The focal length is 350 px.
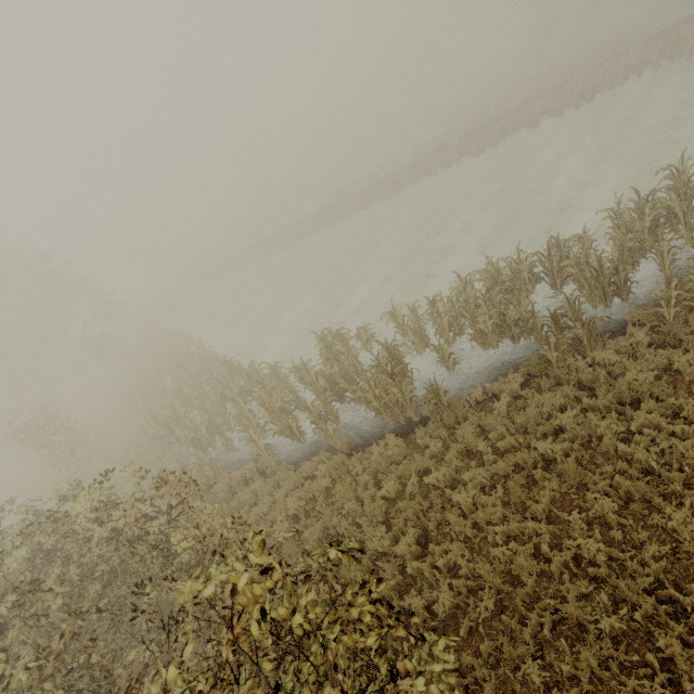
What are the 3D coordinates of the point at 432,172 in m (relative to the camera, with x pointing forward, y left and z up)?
(30.39, -7.46, 15.24)

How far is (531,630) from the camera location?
5.20 m

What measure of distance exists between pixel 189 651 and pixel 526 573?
554 centimetres

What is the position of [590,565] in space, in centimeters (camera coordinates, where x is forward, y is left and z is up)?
(557, -391, -351)

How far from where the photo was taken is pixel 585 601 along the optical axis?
515 centimetres

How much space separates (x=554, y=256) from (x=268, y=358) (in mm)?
14309

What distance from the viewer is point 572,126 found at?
22.9m

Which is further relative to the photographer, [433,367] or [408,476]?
[433,367]

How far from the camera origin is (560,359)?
805 cm

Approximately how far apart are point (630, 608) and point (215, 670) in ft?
17.9

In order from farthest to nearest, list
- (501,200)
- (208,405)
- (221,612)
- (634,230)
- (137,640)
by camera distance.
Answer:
(501,200) → (208,405) → (634,230) → (137,640) → (221,612)

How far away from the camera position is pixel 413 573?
21.4 ft

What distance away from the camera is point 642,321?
8344 mm

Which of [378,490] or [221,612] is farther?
[378,490]

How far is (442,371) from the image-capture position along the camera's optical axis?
11.0 m

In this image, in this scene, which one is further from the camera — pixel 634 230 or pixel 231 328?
pixel 231 328

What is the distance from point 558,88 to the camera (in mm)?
27406

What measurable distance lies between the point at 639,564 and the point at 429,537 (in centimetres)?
336

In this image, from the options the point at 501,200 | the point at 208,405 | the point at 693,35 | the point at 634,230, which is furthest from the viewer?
the point at 693,35

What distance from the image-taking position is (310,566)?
7.96m

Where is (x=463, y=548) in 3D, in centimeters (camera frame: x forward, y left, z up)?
(640, -215, -371)

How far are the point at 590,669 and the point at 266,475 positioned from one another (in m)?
8.72
